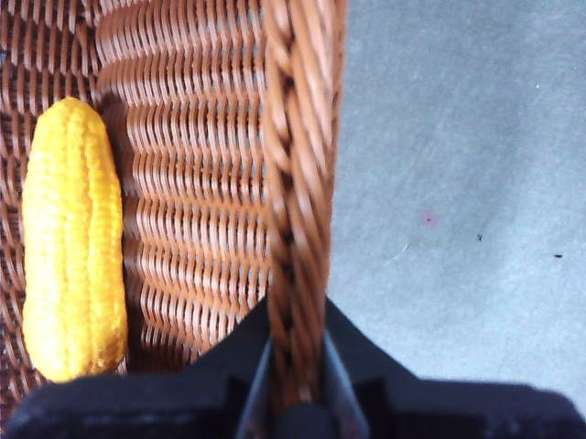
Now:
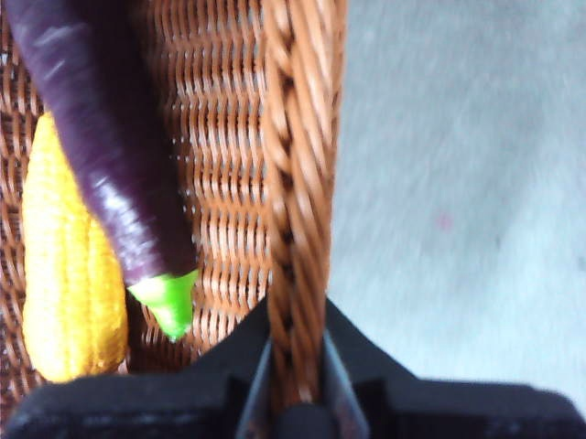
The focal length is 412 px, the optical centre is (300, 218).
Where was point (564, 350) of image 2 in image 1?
[544, 340]
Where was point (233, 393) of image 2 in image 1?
on the gripper
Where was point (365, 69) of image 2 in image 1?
[354, 78]
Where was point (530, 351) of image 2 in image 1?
[512, 341]
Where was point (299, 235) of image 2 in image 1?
moved
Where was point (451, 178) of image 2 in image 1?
[435, 179]
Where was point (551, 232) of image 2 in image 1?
[529, 228]
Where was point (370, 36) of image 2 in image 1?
[358, 48]
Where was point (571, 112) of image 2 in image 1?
[545, 116]
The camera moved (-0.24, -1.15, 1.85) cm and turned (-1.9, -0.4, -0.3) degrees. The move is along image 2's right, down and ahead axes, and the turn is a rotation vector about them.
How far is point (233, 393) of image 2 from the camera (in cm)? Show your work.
In image 1: it moves with the camera, so can't triangulate
Depth ≈ 5.8 cm
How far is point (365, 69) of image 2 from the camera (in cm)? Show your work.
In image 1: (354, 78)
Lens distortion: small
Corrected for the turn = (354, 78) rotated by (1.9, 0.4, 0.3) degrees = (358, 63)
Shift in x = 358 - 365 = -7 px, too small to triangulate
Depth ≈ 29.4 cm
